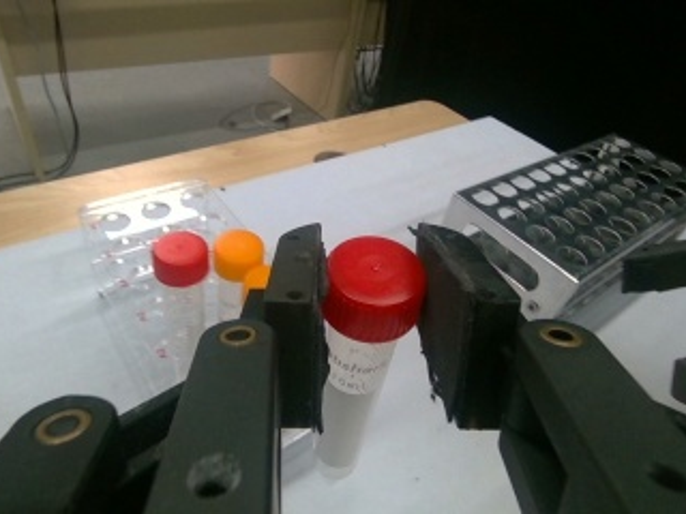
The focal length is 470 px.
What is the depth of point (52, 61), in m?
1.276
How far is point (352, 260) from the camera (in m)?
0.105
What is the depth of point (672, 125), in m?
0.905
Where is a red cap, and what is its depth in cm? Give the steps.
Location: (376, 275)
Opposite edges: (330, 285), (422, 294)
Size in pixels = sqrt((422 - 330)**2 + (294 - 285)**2) = 92 px
Physical size ~ 1.9 cm
Distance = focal length * physical size / size in pixels = 470 * 1.9 / 92 = 9.7 cm
